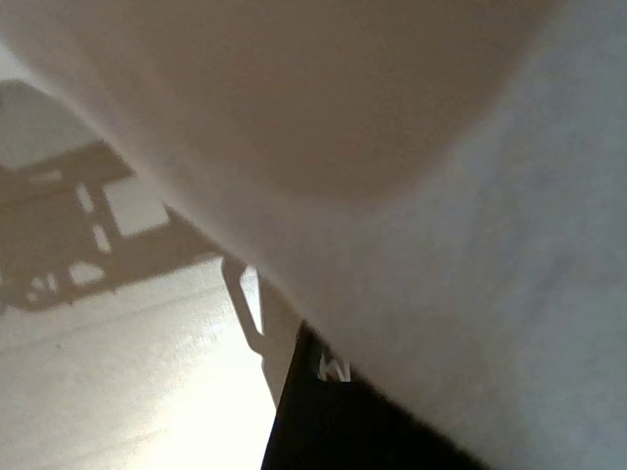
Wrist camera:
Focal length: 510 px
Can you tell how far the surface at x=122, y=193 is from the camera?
0.711 meters.
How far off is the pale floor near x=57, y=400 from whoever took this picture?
0.751 meters.
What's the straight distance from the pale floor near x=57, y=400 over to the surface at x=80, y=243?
0.246 meters.
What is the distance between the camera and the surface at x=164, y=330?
0.756 meters.
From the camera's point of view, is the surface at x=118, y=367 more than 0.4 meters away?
Yes.
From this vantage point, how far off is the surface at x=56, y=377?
0.745 meters.
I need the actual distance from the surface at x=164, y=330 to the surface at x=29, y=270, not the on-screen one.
0.204 meters.
